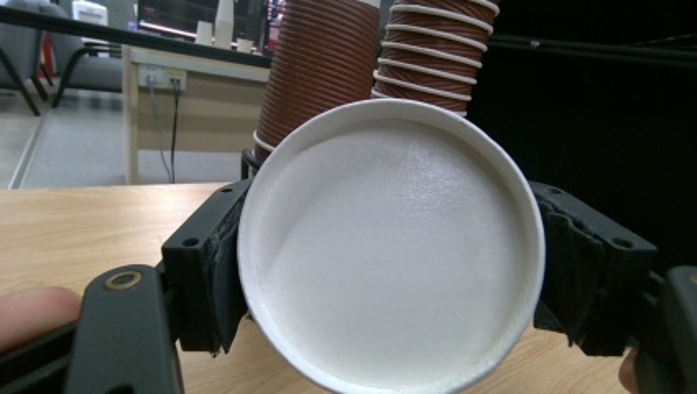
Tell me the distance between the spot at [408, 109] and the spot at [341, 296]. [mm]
Estimated: 50 mm.
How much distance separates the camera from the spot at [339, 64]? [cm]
23.2 cm from the camera.
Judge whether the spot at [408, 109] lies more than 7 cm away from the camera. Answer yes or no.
yes
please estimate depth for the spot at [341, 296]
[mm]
I'd say 87 mm.
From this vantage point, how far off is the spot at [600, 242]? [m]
Roughly 0.073 m.
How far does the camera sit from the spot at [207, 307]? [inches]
The camera is 3.0 in from the spot at [207, 307].
